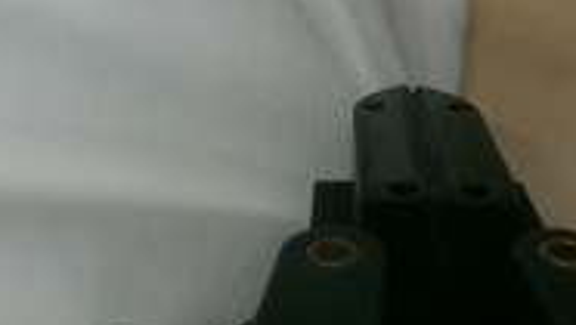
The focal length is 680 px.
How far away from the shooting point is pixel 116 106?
5.54 inches

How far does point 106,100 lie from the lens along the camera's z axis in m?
0.14

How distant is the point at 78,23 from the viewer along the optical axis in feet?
0.49

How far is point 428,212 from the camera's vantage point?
0.254 ft

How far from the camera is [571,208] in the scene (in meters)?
0.13

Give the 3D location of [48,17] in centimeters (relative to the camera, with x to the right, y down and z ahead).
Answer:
(-5.3, -3.3, 15.4)

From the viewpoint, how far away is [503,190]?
7.8 centimetres

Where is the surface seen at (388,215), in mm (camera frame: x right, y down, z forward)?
(12, 6, 78)

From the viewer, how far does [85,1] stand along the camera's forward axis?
153 millimetres

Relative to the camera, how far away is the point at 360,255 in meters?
0.07

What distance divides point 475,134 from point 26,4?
112mm

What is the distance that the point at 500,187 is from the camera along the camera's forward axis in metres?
0.08

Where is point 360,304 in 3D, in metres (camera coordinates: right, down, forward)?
(0.007, 0.013, 0.064)
